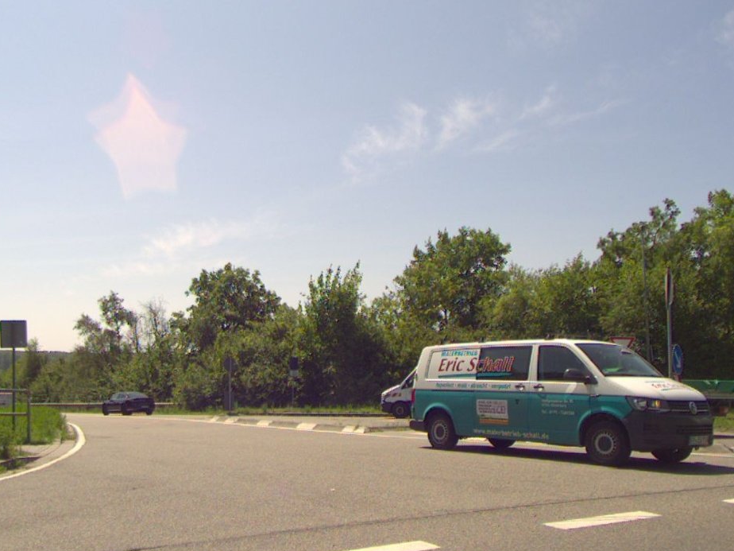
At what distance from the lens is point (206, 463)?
1073 centimetres

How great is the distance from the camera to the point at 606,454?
12.2 metres

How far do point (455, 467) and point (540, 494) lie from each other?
232 cm

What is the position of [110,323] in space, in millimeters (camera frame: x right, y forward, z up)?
(-23227, 68440, -4026)

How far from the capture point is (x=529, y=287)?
41.4 meters

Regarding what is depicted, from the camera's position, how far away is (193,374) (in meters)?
46.5

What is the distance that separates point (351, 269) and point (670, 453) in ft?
94.8

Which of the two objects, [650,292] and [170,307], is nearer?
[650,292]

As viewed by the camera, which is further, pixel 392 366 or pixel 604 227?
pixel 604 227

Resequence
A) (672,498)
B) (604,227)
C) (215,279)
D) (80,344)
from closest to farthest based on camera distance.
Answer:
(672,498) < (604,227) < (215,279) < (80,344)

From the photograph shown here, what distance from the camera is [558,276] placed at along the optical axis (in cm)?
3944

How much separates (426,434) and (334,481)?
6.04 metres

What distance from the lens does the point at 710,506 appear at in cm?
840

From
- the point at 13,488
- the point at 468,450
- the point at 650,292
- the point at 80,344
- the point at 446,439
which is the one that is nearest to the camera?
the point at 13,488

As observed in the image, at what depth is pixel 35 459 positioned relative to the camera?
1088 cm

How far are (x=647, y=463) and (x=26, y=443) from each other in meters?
10.5

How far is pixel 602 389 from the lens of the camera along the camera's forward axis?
1236 centimetres

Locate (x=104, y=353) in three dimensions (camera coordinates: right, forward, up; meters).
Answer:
(-22.99, 65.98, -6.42)

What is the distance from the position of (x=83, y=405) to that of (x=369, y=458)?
54.1 meters

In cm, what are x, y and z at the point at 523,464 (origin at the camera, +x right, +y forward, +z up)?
(215, 1114, -254)

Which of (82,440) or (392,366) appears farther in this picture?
(392,366)

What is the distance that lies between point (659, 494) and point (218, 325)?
39.8 meters

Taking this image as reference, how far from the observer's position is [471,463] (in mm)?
11125
